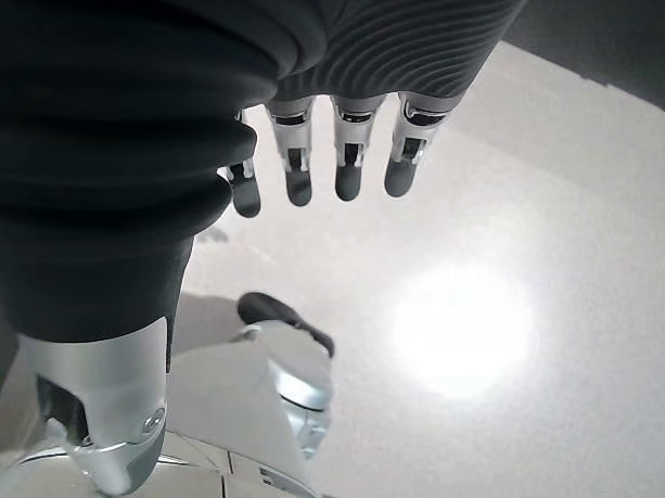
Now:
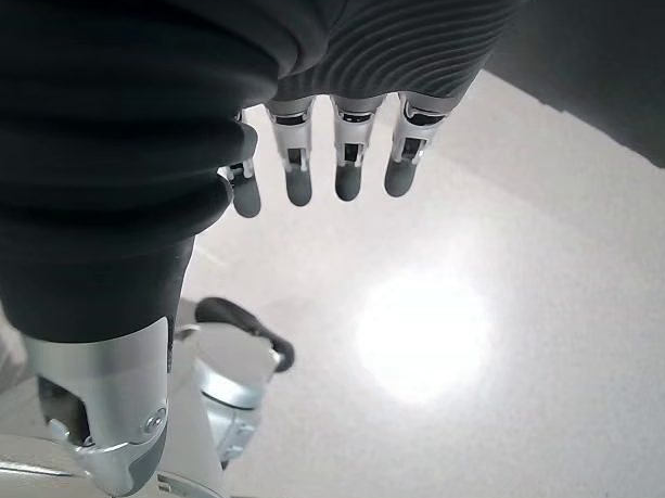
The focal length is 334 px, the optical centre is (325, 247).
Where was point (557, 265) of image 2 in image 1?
[609, 248]
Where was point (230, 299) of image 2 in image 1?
[270, 294]
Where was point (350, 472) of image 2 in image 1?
[395, 465]
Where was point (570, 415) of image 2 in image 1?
[629, 407]
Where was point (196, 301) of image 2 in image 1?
[236, 297]
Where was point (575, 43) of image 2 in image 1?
[617, 13]
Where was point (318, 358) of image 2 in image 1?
[357, 351]
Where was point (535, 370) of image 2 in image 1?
[589, 360]
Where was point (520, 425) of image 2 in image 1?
[574, 419]
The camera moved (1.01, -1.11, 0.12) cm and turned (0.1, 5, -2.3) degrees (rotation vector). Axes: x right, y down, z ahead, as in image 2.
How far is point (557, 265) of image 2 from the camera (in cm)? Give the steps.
Same point in image 1: (609, 248)
Lens distortion: small
Without the rotation = (609, 248) rotated by (-0.1, -5, 2.3) degrees = (562, 259)
Parallax in y = 259 - 265 = -6 px, too small to triangulate
Estimated depth ≈ 61.2 cm
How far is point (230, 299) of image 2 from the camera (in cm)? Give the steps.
Same point in image 1: (270, 294)
Lens distortion: small
Without the rotation = (270, 294) rotated by (-0.1, -5, 2.3) degrees = (238, 293)
Parallax in x = 238 - 230 = 8 px, too small to triangulate
Estimated depth ≈ 58.3 cm
